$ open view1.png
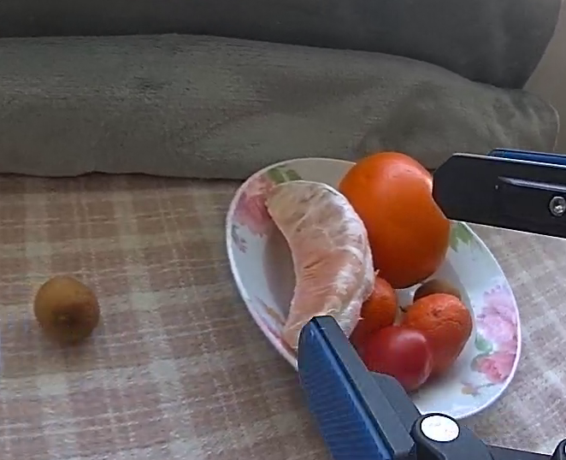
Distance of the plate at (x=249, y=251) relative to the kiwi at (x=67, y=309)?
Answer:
93 mm
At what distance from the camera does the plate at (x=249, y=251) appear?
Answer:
255 mm
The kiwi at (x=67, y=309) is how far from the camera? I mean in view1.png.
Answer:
198 mm
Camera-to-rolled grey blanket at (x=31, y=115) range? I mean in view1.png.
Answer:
240 mm
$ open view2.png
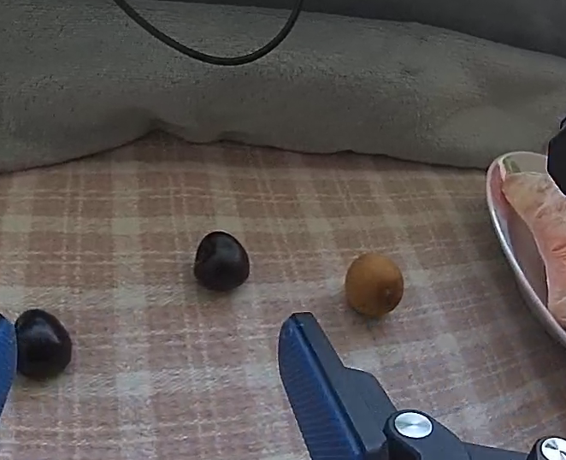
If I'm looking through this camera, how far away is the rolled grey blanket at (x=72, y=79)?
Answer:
218 mm
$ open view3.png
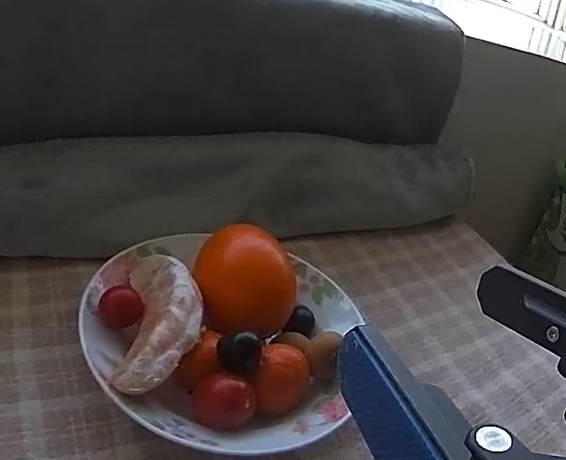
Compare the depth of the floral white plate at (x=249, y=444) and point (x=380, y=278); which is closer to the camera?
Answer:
the floral white plate at (x=249, y=444)
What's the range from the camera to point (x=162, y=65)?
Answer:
368 mm
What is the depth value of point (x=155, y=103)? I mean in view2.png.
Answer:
239 mm
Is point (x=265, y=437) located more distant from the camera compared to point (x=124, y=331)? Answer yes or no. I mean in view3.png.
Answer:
no
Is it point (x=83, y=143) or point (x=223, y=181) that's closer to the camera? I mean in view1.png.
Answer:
point (x=83, y=143)
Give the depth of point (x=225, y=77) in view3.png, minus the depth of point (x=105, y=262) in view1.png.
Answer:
149 mm
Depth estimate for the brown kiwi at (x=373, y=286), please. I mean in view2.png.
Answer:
222 mm
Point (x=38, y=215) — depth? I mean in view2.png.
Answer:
214 mm
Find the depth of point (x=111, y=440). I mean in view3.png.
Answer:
257 mm
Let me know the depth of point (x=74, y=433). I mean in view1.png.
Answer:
185 mm
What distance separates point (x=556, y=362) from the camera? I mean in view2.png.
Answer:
259 mm
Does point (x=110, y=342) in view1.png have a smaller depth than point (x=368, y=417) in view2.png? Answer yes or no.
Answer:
no
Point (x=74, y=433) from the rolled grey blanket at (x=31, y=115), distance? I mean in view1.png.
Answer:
158 mm
